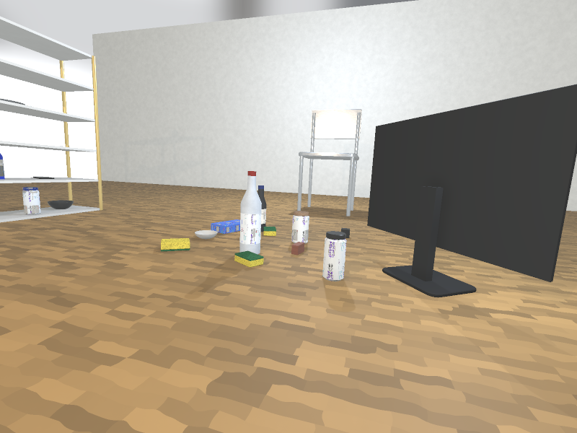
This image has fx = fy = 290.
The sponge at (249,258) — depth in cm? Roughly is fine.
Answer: 92 cm
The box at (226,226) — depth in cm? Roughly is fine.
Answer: 139 cm
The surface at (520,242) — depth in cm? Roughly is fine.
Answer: 63 cm
